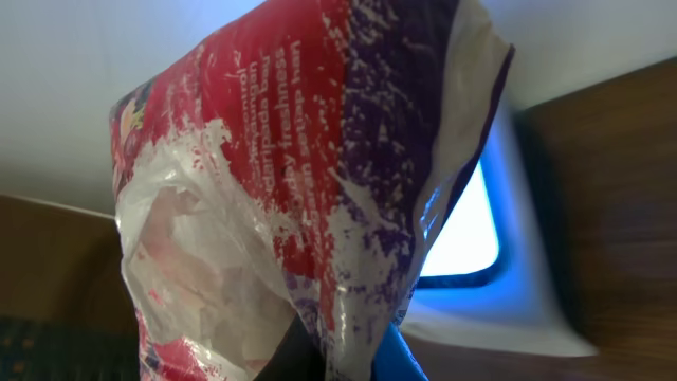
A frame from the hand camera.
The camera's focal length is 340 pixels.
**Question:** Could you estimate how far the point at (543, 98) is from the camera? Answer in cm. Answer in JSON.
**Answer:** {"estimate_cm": 20.3}

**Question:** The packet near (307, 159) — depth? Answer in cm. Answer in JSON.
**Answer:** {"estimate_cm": 6.1}

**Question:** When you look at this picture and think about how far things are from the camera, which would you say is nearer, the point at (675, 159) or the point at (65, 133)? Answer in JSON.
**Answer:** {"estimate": "point at (675, 159)"}

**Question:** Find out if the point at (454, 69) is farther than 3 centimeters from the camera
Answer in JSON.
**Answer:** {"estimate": true}

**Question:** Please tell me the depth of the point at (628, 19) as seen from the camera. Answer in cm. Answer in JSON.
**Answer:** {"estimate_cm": 16.1}

